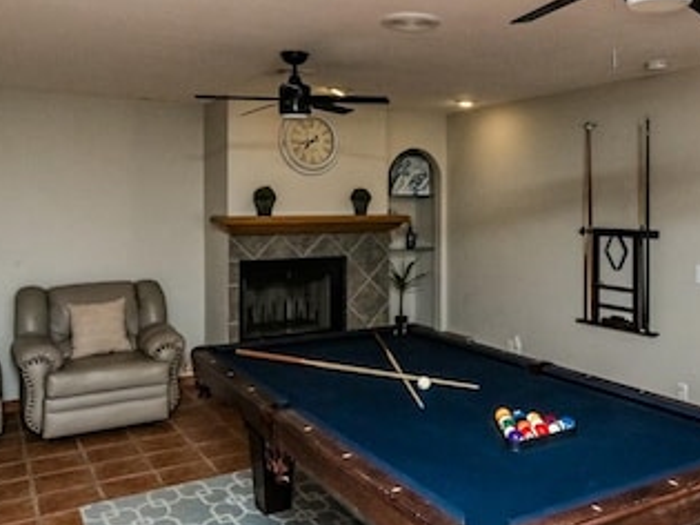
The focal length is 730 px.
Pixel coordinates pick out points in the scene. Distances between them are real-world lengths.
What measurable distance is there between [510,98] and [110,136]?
11.1 feet

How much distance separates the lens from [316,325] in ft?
22.7

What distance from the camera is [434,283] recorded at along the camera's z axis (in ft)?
24.8

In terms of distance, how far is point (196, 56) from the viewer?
4506mm

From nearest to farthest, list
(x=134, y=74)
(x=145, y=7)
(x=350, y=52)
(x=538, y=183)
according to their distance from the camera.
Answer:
(x=145, y=7) < (x=350, y=52) < (x=134, y=74) < (x=538, y=183)

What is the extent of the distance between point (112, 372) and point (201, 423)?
2.48 ft

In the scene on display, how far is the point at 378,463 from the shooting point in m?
2.24

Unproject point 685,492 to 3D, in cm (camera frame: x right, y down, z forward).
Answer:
(93, 63, 194)

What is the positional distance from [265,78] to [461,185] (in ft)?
9.11

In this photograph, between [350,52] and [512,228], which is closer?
[350,52]

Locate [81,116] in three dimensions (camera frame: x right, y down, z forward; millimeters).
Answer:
(-2168, -1181, 6189)

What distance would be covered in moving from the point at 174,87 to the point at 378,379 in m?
3.22

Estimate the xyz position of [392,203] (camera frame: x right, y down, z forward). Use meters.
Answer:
(0.46, -0.61, 7.65)

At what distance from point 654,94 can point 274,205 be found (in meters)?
3.10

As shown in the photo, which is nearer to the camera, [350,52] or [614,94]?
[350,52]

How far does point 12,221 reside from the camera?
5984mm

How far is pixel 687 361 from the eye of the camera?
483cm

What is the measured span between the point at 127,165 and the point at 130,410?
216cm

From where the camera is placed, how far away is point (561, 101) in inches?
233

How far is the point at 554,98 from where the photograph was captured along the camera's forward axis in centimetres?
600

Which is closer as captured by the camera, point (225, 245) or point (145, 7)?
point (145, 7)

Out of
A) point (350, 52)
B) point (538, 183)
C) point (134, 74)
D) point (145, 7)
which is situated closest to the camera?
point (145, 7)

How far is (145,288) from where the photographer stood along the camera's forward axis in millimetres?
6253
